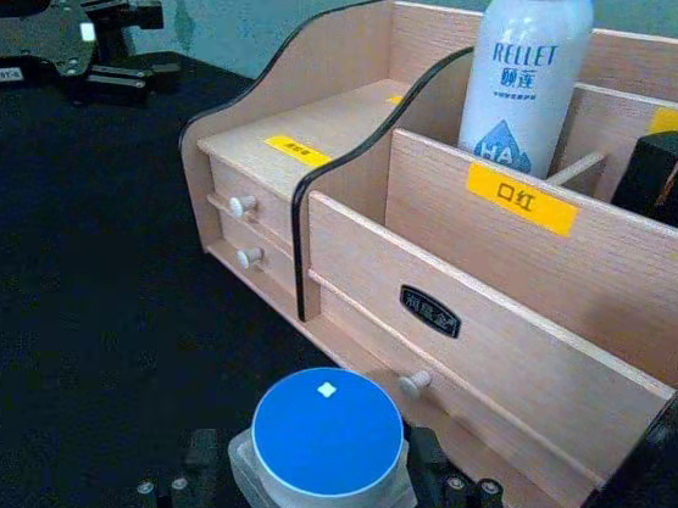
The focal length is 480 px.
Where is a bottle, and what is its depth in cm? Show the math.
Location: (533, 42)
Opposite edges: (473, 62), (572, 90)
Apparent size = √((572 − 473)² + (90 − 62)²) = 103 px
True size ≈ 4.2 cm
Distance = focal length × true size / apparent size = 480 × 4.2 / 103 = 19.6 cm
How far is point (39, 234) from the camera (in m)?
0.384
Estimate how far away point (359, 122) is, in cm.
31.0
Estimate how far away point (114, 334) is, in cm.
29.3
